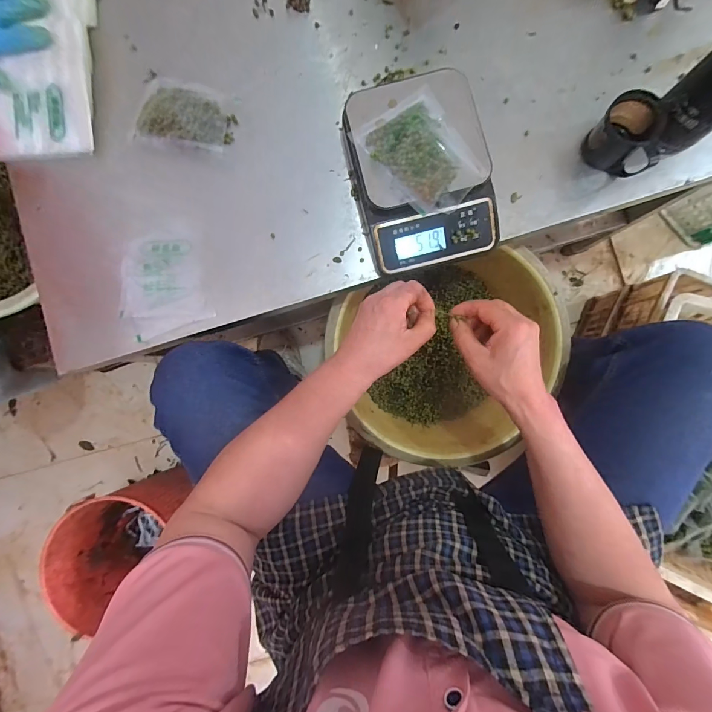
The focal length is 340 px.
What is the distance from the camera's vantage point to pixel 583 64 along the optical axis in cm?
44.6

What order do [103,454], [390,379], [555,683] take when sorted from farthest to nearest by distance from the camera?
[103,454]
[390,379]
[555,683]

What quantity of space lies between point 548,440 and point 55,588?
93.8cm

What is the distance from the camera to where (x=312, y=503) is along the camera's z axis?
41.4 cm

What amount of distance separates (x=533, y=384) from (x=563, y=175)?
0.287 meters

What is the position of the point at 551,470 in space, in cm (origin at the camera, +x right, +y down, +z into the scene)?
(19.2, 11.2, 33.7)

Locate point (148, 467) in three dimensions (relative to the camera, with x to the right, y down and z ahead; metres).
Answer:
(-0.549, 0.295, 0.910)

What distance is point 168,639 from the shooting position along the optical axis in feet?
0.696

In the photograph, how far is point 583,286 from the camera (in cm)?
89.2

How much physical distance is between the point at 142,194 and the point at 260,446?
370mm

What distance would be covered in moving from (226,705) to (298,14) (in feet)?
2.375

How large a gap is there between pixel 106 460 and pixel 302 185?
928 mm

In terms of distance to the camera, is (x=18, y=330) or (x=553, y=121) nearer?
(x=553, y=121)

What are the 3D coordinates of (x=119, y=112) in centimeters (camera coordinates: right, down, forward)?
(-31.7, -32.7, 46.2)

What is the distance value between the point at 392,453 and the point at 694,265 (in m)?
0.984

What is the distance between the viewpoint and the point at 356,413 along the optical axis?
545 mm

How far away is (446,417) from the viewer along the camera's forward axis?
654 millimetres

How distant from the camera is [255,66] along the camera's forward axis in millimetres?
466

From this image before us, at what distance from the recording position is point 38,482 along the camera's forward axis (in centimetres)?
96.3

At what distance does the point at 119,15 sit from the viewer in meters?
0.478

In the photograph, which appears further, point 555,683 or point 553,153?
point 553,153

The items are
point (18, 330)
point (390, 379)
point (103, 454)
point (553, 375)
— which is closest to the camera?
point (553, 375)

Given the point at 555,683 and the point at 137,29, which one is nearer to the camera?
the point at 555,683
